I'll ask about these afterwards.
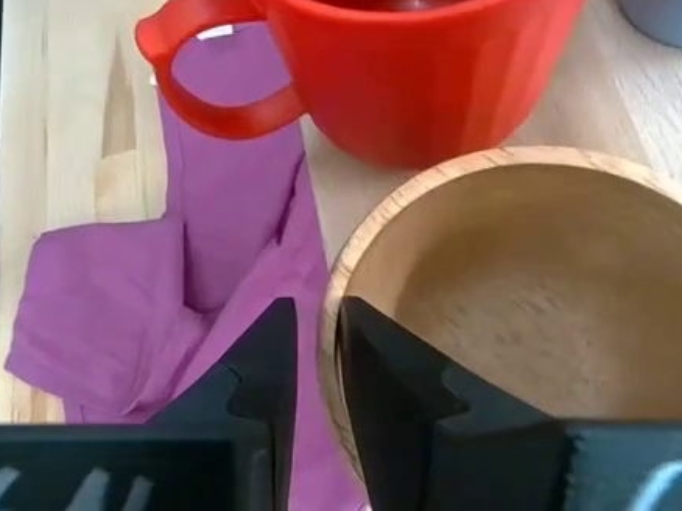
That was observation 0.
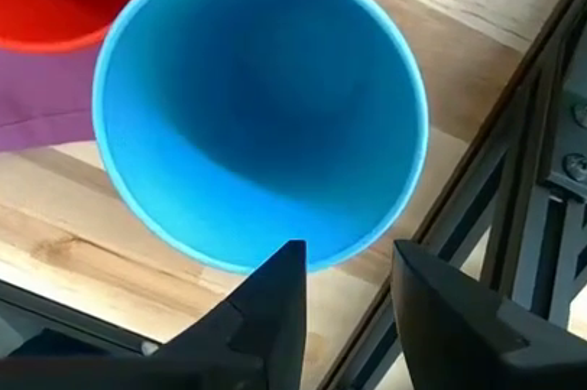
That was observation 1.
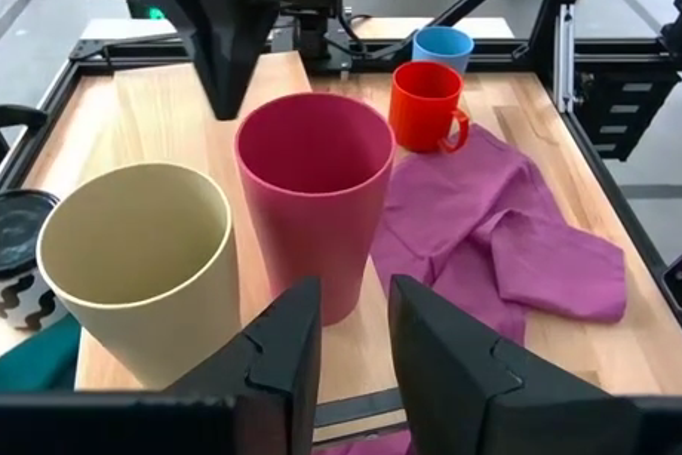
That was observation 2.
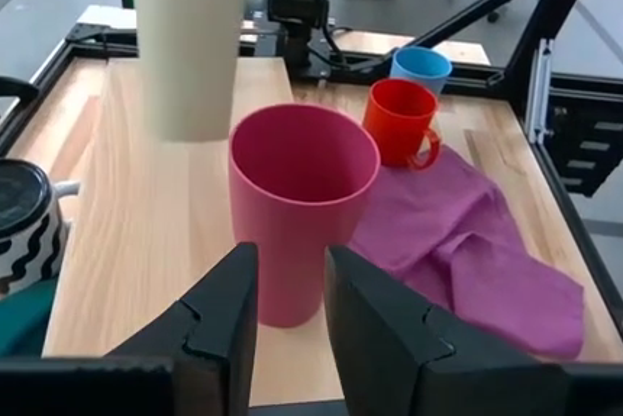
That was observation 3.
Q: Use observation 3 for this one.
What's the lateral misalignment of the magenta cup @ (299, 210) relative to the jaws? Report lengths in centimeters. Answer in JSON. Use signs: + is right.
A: {"right_cm": 1.0}
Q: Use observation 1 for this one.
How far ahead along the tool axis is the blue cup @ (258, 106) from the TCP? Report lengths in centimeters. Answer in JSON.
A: {"answer_cm": 9.9}
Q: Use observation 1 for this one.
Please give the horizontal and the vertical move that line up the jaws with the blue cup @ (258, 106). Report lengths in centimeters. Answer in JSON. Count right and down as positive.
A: {"right_cm": -3.2, "down_cm": -1.5}
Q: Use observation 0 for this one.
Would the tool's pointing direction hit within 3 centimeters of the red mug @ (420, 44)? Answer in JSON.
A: {"answer": false}
